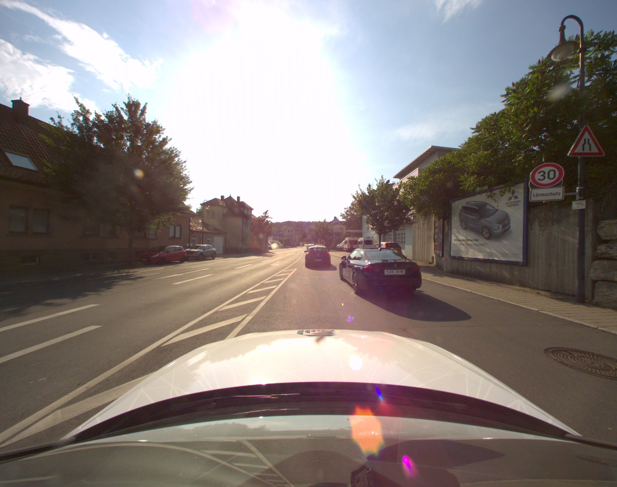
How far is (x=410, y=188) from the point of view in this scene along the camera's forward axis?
11.9m

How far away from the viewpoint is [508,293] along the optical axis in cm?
661

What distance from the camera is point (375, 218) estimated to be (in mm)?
18281

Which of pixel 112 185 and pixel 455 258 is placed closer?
pixel 455 258

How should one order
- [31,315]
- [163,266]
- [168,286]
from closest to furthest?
[31,315] → [168,286] → [163,266]

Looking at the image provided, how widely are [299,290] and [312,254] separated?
7.39 metres

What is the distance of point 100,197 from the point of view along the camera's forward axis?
1322 centimetres

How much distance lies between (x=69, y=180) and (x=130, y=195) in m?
2.57

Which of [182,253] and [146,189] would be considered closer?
[146,189]

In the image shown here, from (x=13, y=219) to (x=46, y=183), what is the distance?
2.40m

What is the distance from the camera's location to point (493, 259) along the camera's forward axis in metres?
8.49

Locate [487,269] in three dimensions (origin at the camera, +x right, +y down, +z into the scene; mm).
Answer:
(6732, 1056, 8893)

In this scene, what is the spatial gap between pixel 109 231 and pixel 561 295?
25371 mm

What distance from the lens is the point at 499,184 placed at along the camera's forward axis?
951 centimetres

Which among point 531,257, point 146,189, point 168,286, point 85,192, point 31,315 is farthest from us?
point 146,189

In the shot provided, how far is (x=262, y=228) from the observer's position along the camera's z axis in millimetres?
41300

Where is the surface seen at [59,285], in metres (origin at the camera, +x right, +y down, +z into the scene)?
(-10.00, 1.71, 9.12)

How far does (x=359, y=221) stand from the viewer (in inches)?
2205

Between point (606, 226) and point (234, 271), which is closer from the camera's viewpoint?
point (606, 226)

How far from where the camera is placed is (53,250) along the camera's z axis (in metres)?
14.1

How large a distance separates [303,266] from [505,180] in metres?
11.9

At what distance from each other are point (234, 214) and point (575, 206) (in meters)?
41.1

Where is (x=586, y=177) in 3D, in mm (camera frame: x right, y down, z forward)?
(7157, -1672, 6038)
